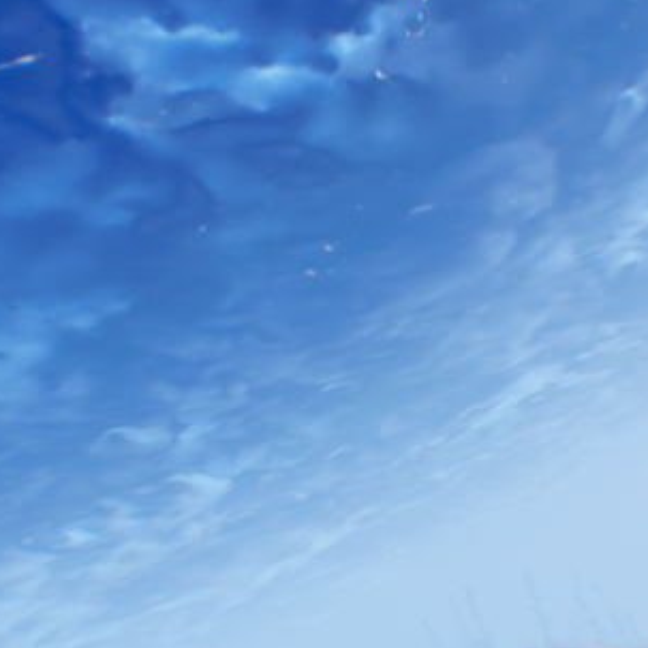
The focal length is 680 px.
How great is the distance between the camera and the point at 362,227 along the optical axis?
12615 mm

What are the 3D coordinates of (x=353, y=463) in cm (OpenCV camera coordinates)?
(117, 526, 2502)

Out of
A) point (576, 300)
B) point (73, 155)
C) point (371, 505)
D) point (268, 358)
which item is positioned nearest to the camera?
point (73, 155)

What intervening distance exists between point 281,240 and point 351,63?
350 centimetres

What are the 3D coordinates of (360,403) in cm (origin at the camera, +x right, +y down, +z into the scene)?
(112, 242, 2005)

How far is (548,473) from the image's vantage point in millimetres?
44658

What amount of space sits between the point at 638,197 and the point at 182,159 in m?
10.9

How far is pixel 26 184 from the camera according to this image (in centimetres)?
912

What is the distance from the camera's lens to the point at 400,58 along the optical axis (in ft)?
31.6

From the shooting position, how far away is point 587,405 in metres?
31.6

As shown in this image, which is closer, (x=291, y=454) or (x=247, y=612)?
(x=291, y=454)

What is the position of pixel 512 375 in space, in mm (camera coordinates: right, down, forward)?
(6579, 1861, 23312)

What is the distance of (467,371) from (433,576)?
204ft

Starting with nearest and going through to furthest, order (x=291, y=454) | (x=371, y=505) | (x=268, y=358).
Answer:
(x=268, y=358) < (x=291, y=454) < (x=371, y=505)

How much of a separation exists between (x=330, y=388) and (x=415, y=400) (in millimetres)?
4541

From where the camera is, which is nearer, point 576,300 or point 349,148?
point 349,148

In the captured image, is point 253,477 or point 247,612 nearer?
point 253,477

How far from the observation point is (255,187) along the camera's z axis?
10693 millimetres

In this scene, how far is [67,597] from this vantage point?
2572 centimetres

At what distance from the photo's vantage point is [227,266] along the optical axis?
39.6ft

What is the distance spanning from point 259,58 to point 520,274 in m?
9.95

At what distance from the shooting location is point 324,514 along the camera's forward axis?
30.1 metres

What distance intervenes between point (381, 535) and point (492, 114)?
1312 inches
